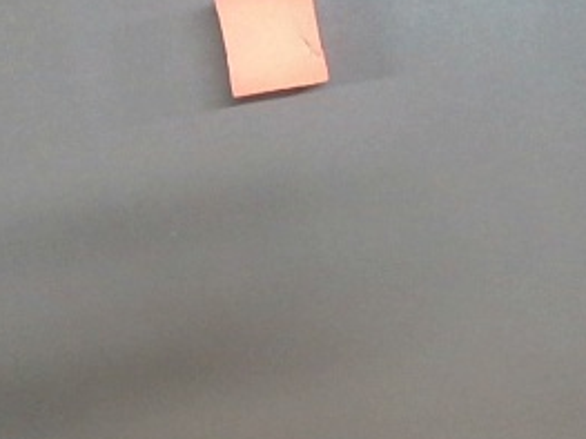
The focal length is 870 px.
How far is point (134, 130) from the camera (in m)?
0.581
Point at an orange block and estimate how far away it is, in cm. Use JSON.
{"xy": [270, 18], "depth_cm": 51.2}
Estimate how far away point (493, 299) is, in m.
0.608
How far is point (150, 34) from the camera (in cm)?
56.6
